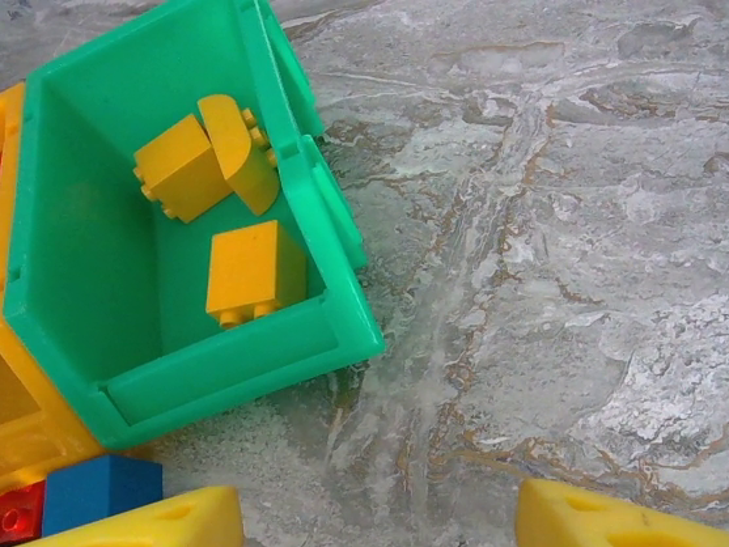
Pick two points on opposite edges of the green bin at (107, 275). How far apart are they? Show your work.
Physical size ≈ 12.5 cm
Edges: (8, 277), (322, 159)
Apparent size = sqrt((322 - 8)^2 + (277 - 159)^2) = 335 px
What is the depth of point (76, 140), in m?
0.245
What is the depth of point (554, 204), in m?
0.220
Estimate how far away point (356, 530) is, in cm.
19.2
